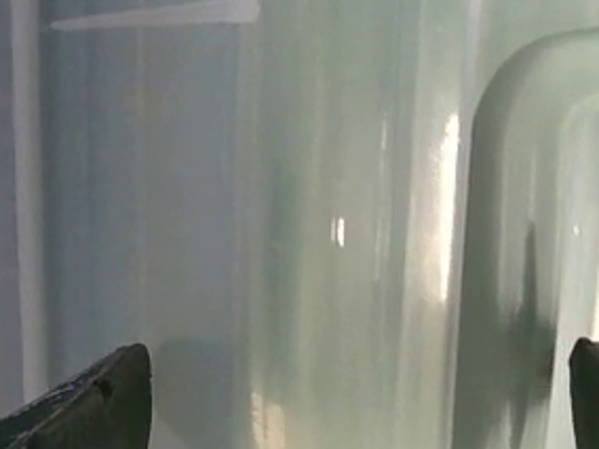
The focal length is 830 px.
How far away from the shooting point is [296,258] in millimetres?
123

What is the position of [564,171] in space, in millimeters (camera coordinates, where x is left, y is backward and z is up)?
(-48, -147, 10)

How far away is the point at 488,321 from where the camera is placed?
0.146 m

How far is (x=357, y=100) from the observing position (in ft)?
0.403

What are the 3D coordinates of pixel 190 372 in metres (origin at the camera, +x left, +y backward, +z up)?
(0.018, -0.141, -0.025)

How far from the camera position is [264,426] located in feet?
0.414

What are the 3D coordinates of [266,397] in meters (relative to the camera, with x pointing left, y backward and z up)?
(0.005, -0.125, -0.026)

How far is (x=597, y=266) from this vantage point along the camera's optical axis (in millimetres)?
158

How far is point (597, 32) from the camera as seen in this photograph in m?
0.146

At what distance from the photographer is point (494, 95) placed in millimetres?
141

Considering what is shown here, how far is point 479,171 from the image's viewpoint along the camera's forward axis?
0.142 meters

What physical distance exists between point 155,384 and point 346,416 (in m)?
0.043

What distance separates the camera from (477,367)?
147mm
